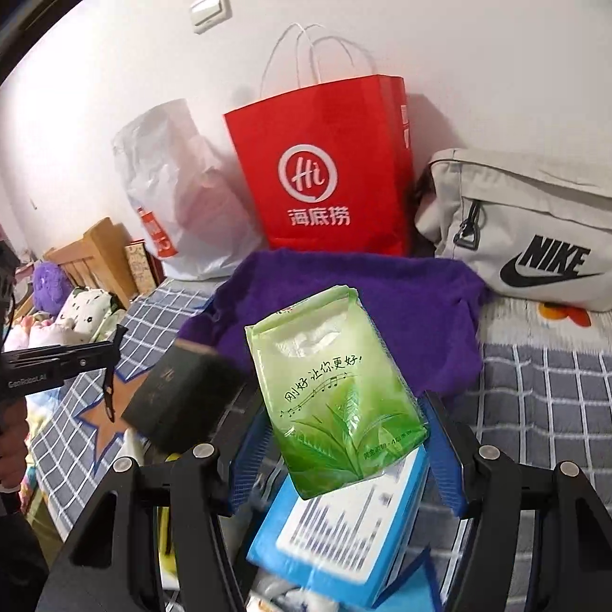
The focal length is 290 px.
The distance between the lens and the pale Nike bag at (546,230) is 26.7 centimeters.
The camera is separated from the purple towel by 34.6 centimeters.
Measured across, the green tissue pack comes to 4.8 centimeters.
